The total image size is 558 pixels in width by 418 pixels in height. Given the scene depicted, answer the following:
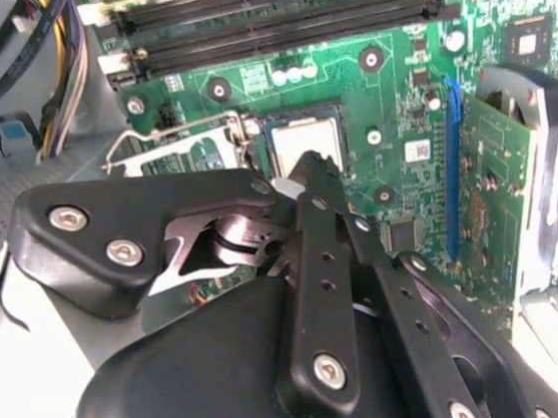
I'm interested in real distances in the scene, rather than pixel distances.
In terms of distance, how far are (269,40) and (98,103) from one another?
3.94 inches

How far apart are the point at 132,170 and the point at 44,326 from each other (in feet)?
0.424

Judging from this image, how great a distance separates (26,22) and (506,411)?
0.230 meters

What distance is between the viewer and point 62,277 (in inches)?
2.65

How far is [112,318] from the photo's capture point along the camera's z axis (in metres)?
0.072

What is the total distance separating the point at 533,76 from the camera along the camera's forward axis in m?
0.137

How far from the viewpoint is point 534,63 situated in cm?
18.4

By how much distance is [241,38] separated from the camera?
0.180 meters

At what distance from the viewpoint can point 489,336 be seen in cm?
9.9

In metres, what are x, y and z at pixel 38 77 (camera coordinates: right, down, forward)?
(-0.126, -0.069, 0.207)

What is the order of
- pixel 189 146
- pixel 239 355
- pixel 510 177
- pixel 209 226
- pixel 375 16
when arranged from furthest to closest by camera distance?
pixel 189 146 → pixel 375 16 → pixel 510 177 → pixel 209 226 → pixel 239 355

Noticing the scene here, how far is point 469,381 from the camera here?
0.314 feet

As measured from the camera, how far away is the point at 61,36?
7.13 inches

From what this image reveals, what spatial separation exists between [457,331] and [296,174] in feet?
0.259

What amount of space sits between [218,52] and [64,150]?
0.321ft

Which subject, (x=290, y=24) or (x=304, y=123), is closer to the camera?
(x=290, y=24)

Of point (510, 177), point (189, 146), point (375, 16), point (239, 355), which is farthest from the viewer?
point (189, 146)

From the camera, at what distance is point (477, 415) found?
69 mm

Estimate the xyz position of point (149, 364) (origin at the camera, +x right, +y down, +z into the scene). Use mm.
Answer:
(-19, 23, 59)

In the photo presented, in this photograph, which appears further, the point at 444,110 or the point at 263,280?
the point at 444,110

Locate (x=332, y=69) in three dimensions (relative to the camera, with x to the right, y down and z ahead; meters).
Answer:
(0.026, -0.068, 0.190)

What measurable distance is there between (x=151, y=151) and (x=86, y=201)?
0.382ft
